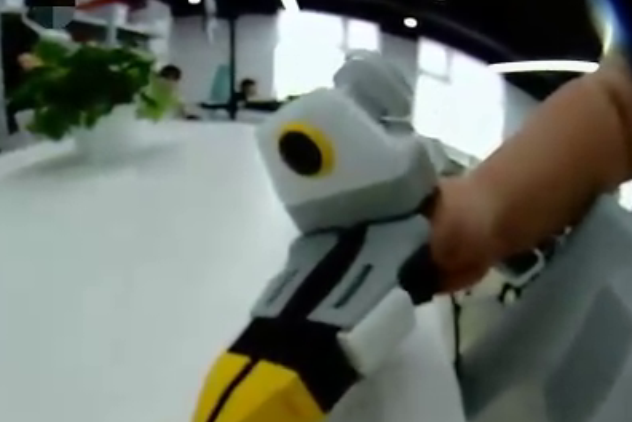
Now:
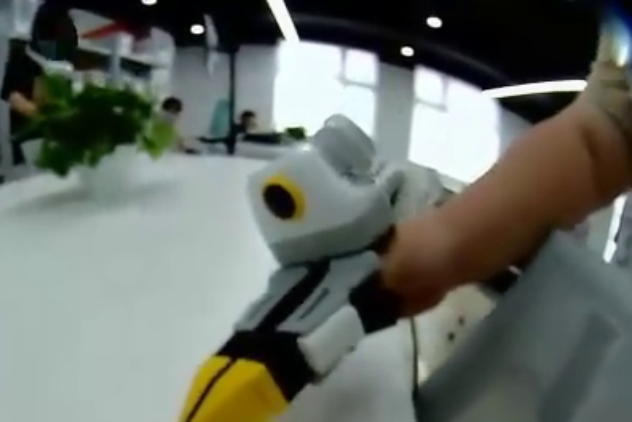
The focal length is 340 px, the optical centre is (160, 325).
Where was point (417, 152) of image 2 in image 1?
[421, 122]
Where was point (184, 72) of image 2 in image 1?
[182, 41]
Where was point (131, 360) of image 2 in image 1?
[139, 331]
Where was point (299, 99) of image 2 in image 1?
[300, 68]
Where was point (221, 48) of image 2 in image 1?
[220, 14]
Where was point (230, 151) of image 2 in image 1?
[232, 117]
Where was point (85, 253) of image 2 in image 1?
[83, 215]
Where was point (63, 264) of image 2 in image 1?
[58, 228]
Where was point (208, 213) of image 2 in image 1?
[215, 173]
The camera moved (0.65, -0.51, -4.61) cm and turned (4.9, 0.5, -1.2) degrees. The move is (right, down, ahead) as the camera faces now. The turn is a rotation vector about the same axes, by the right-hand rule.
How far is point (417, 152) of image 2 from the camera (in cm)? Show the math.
Match in image 1: (421, 122)
Lens distortion: too large to triangulate
Depth by eye ~ 332.5 cm
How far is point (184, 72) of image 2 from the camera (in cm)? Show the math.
Match in image 1: (182, 41)
Lens distortion: too large to triangulate
Depth by eye ~ 389.2 cm
